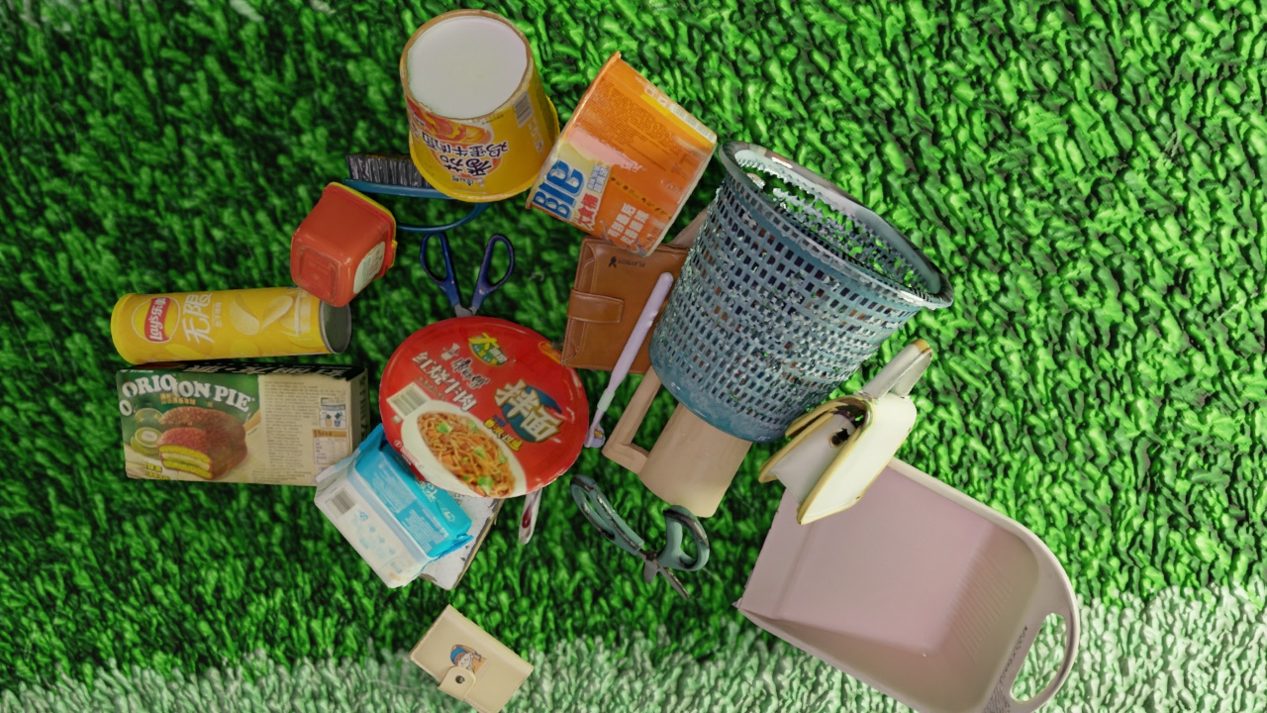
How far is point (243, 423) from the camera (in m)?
0.885
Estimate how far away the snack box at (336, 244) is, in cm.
83.7
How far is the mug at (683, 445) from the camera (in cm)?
87.0
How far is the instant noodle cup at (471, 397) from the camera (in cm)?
84.6
